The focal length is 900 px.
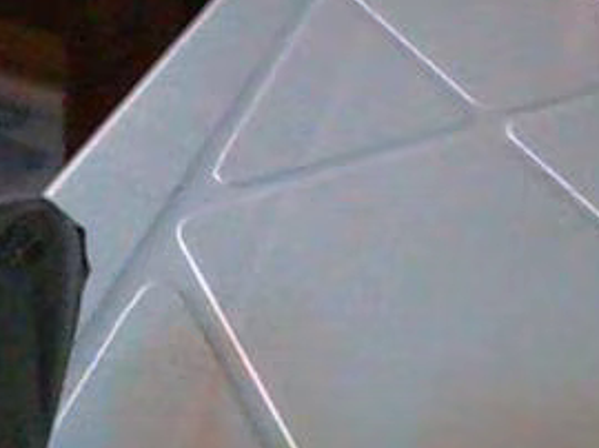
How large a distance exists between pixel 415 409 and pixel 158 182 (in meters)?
0.08

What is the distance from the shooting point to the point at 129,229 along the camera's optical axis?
196 mm

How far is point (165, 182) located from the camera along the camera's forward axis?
0.21 m

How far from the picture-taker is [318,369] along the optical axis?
169mm

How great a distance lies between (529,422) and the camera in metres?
0.16

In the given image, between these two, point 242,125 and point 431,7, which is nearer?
point 242,125

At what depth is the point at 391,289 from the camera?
191 millimetres

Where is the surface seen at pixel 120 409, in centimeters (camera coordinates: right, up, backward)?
(-3.1, -3.2, -15.5)

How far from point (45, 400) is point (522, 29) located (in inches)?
9.95

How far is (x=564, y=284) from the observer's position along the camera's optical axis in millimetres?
198

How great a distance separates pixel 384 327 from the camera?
181 mm

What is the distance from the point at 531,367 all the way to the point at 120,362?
0.08 metres

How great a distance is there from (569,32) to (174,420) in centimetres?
21.7

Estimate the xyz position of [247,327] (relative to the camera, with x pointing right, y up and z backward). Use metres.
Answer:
(-0.010, -0.020, -0.176)

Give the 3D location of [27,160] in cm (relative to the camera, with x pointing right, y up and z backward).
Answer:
(-28.2, 6.6, -92.1)

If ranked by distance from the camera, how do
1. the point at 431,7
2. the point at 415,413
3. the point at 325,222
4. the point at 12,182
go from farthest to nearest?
1. the point at 12,182
2. the point at 431,7
3. the point at 325,222
4. the point at 415,413

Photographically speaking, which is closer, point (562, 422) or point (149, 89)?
point (562, 422)

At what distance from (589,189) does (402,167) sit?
0.159 ft

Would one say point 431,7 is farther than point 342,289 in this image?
Yes

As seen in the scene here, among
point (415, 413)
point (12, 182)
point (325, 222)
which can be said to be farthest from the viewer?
point (12, 182)

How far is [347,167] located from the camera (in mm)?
226

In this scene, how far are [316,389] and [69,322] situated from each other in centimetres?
7.6

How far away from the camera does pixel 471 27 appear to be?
300 mm
